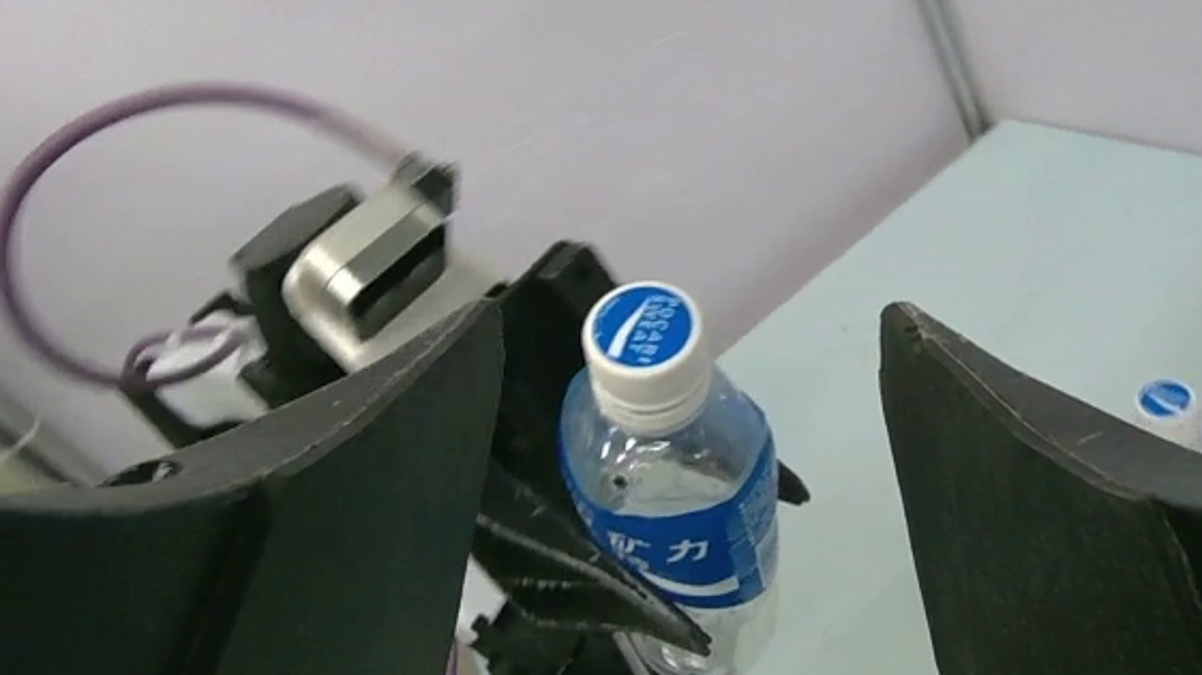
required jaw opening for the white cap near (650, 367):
29 millimeters.
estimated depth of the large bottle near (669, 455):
215 millimeters.
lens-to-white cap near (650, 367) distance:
198 millimeters.
